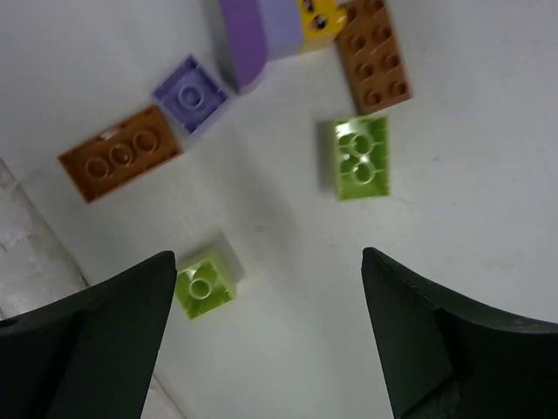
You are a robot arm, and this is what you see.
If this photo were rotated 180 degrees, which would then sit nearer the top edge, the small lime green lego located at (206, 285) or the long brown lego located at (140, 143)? The small lime green lego.
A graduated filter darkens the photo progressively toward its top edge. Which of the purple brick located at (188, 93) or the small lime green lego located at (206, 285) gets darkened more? The purple brick.
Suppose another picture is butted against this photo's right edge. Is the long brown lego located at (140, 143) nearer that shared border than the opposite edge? No.
